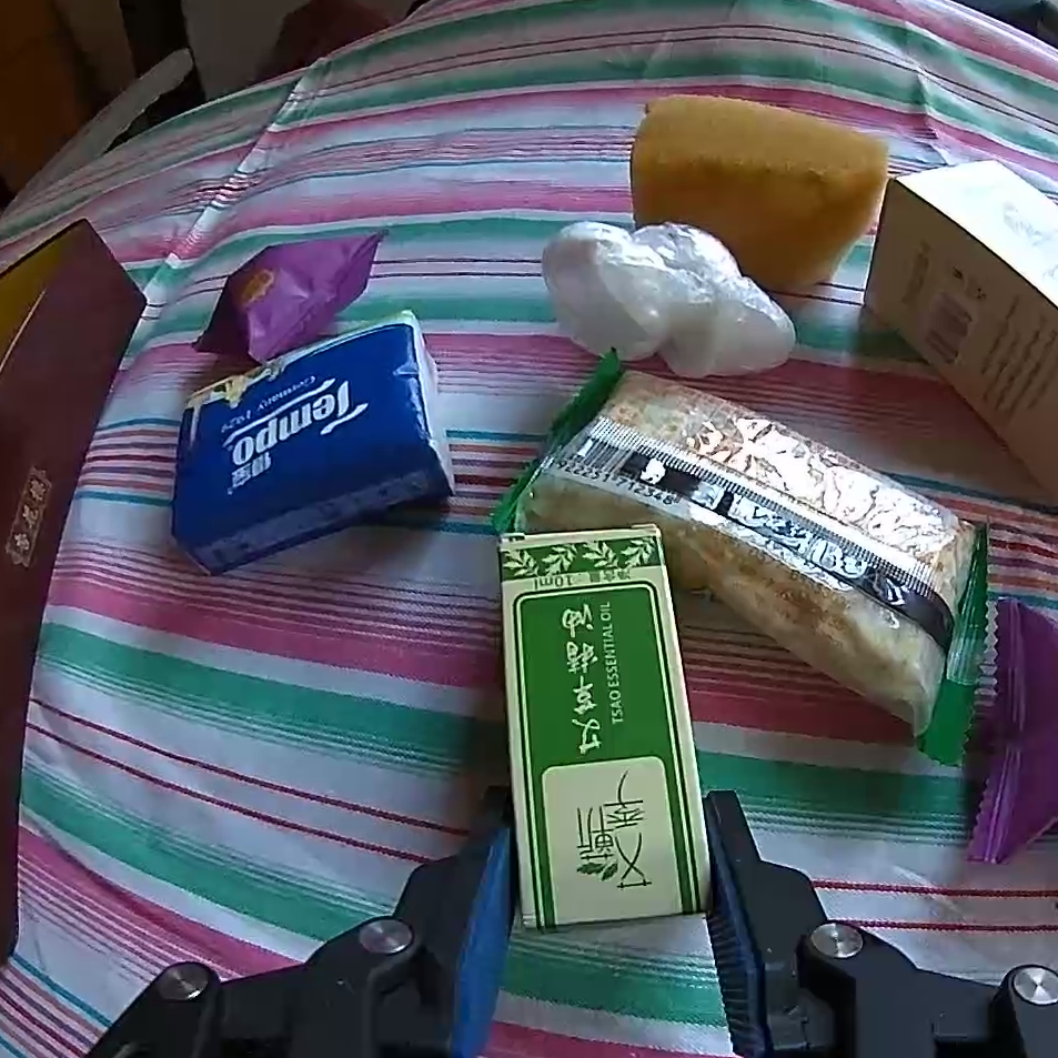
[request] Horizontally in the image, is the cream carton at (1034,330) on the left or the right of the yellow sponge?
[reply] right
[request] To be placed on the white plastic wad, does the green essential-oil carton at (601,718) have to go down or up in the frame?
[reply] up
[request] To put the green wrapper where the blue tissue pack is, should it go right or left in the photo?
[reply] left
[request] Seen from the wrist camera, is moving the blue tissue pack toward the green essential-oil carton at (601,718) a move to the right or to the left?
[reply] right
[request] To head to the green essential-oil carton at (601,718), should the cream carton at (1034,330) move down or up in the image?
[reply] down
[request] Would a 1.4 centimetres gap between the fingers be too small for the green essential-oil carton at (601,718)?
[reply] yes
